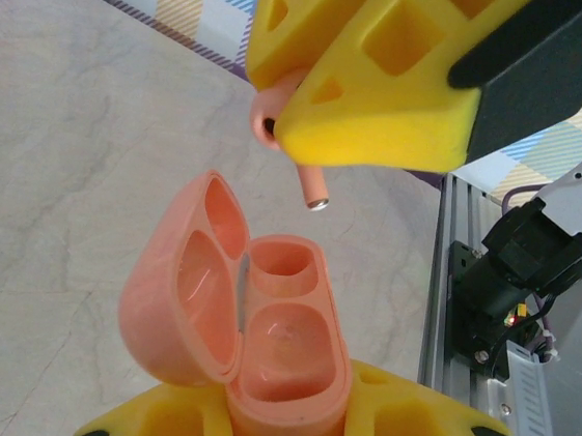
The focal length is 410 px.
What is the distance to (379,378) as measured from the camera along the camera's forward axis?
7.5 centimetres

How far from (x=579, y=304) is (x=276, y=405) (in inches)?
26.18

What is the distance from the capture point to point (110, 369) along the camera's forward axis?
0.905 feet

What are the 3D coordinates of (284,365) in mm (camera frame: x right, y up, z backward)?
(-1, -26, -71)

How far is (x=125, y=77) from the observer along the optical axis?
1.832 ft

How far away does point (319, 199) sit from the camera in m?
0.098

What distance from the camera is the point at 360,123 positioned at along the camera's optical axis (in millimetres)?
70

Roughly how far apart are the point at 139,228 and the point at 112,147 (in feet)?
0.405

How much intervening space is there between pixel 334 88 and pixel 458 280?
0.473 meters

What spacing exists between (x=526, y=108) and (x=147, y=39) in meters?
0.710

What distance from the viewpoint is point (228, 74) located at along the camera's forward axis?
690mm

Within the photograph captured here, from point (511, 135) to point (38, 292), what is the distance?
32.4cm

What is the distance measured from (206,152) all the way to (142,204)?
5.14 inches

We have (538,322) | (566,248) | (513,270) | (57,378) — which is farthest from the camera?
(538,322)

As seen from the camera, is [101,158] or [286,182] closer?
[101,158]

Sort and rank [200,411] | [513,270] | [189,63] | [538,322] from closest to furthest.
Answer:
[200,411]
[513,270]
[538,322]
[189,63]

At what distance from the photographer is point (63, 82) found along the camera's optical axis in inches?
19.54

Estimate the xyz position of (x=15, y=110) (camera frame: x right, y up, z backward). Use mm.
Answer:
(-293, 115, -427)

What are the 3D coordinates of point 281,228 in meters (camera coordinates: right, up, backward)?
(-0.010, -0.012, -0.454)

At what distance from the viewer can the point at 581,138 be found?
2.133 ft

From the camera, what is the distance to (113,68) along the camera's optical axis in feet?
1.844

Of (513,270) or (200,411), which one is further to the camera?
(513,270)

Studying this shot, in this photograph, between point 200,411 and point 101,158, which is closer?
point 200,411
